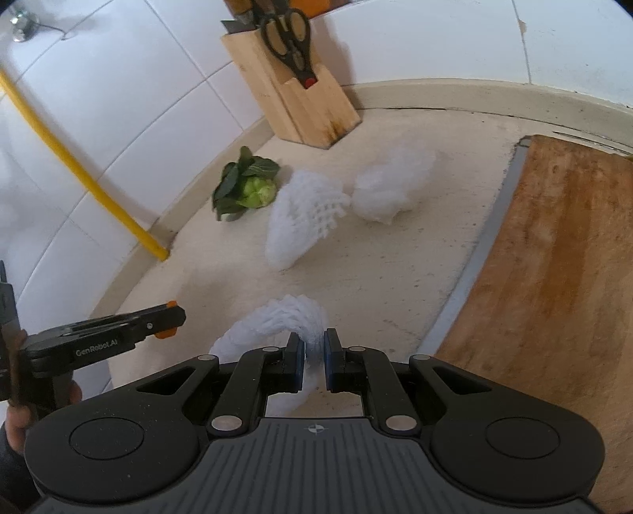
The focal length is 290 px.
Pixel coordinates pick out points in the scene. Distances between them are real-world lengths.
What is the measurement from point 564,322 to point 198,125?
1.770 ft

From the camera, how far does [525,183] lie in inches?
6.93

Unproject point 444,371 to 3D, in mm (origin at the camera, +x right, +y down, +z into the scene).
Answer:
(38, 31, 80)

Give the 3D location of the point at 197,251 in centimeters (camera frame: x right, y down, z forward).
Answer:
(-16.7, -2.3, 39.0)

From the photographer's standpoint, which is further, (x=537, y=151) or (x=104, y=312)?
(x=104, y=312)

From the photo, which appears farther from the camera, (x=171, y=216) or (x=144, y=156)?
(x=171, y=216)

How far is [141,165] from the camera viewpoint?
399 mm

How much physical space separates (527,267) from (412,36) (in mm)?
310

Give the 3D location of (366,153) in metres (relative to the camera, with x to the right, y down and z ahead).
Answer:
(0.060, -0.140, 0.339)

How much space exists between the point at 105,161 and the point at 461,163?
48.9 cm

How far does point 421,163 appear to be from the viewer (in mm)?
236

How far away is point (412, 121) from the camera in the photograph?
1.108ft

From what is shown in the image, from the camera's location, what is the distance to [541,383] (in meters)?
0.108

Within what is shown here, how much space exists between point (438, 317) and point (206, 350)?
21.2 cm

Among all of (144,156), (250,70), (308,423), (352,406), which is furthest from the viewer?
(144,156)

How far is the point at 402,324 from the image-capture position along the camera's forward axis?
0.634 feet

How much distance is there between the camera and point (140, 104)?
1.172 ft

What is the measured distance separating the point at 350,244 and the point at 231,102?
386mm

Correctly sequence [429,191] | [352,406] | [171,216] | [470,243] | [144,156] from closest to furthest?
[352,406], [470,243], [429,191], [144,156], [171,216]

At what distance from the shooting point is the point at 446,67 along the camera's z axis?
277 mm

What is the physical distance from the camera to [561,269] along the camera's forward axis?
5.20 inches

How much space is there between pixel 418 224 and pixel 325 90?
243 millimetres
